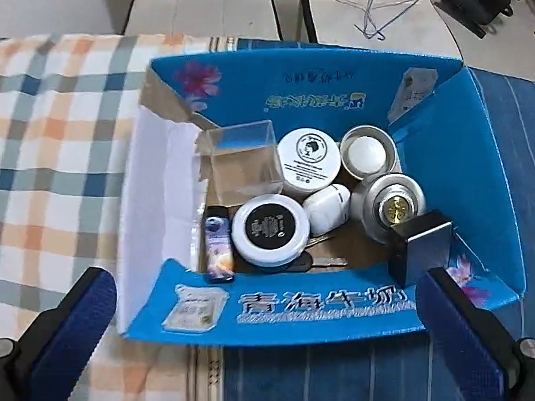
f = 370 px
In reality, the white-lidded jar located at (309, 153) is 6.2 centimeters wide.
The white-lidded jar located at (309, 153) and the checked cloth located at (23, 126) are 38.3 centimeters apart.
